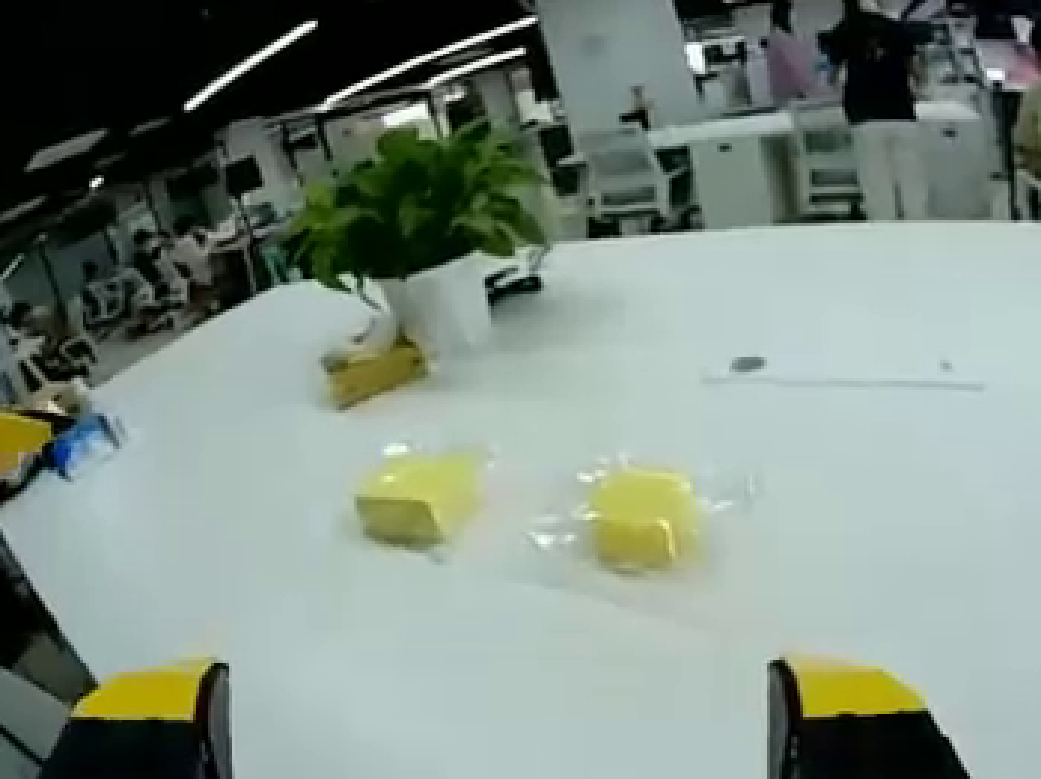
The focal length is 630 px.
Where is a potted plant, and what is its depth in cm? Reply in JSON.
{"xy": [405, 224], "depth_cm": 74.4}
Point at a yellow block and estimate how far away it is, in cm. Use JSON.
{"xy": [643, 506], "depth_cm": 41.1}
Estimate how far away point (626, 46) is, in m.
5.049
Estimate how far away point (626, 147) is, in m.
3.310
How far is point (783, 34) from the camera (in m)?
3.968
